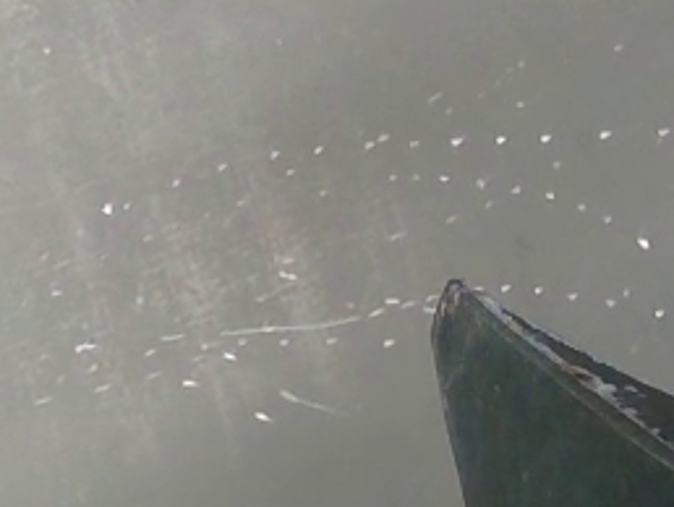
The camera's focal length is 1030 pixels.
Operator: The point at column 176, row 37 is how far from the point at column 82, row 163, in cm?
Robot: 4.8
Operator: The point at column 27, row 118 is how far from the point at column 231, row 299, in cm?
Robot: 8.5
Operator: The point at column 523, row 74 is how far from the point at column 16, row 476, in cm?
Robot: 18.5
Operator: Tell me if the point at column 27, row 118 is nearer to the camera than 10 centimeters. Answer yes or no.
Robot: no
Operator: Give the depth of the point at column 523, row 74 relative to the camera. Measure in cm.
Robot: 29.8
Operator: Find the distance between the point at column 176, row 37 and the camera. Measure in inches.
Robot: 12.0
